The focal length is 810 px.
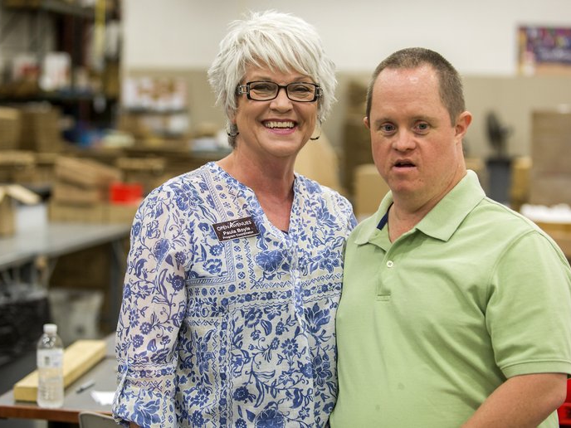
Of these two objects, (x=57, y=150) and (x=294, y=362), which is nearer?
(x=294, y=362)

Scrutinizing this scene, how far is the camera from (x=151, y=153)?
7756 mm

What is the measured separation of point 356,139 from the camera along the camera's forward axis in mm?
8408

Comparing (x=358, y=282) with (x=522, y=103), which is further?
(x=522, y=103)

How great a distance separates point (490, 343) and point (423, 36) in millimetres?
9185

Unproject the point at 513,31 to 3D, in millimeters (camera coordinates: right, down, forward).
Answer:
(2789, -2231, 10039)

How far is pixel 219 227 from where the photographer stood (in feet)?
5.42

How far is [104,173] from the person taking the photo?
596 centimetres

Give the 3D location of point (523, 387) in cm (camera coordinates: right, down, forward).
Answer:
(39, 28, 134)

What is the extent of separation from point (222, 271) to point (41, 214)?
4174 mm

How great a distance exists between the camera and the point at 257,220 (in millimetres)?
1692

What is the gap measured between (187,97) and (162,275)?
8.86 metres

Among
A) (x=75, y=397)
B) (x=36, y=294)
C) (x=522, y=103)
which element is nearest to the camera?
(x=75, y=397)

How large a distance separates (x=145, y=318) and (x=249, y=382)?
245 millimetres

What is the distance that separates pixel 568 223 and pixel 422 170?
2457 millimetres

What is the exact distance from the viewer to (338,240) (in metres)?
1.81

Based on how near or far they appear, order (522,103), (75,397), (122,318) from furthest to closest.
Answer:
(522,103) → (75,397) → (122,318)

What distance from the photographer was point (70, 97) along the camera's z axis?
10614 mm

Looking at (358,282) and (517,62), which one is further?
(517,62)

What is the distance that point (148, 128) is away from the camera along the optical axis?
9.78m

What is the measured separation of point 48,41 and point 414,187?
1110 cm

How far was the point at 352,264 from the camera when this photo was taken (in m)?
1.73

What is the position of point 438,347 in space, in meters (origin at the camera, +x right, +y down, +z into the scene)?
(0.27, 0.24, 1.45)
